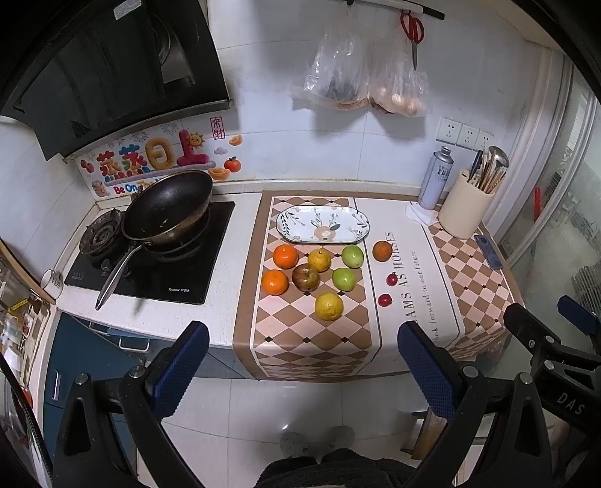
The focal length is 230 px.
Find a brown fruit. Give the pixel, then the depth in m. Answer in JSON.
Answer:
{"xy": [305, 277], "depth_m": 0.519}

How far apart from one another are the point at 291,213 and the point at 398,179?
427mm

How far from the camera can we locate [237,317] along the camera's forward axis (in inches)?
19.94

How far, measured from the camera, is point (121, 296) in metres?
0.526

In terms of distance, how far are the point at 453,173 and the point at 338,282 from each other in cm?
65.5

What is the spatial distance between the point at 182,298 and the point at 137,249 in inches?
6.90

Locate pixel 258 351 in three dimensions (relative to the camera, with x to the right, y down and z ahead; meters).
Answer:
(-0.095, 0.216, 0.473)

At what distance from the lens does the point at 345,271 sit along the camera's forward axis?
540 mm

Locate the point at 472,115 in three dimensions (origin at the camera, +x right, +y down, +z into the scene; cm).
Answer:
(58.4, -47.7, 51.4)

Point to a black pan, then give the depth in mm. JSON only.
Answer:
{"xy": [167, 212], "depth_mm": 658}

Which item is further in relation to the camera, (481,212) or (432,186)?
(432,186)

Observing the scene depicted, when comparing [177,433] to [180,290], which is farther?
[177,433]

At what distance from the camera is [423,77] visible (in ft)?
1.339

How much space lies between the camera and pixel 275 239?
2.179 ft

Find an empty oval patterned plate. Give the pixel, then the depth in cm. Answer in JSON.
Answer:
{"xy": [323, 224], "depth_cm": 69.2}

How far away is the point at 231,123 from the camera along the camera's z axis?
615mm

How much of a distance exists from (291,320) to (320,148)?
53.6 cm

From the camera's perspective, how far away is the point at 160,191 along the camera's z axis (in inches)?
25.82

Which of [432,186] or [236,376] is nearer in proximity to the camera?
[432,186]

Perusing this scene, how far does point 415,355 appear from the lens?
0.091 m
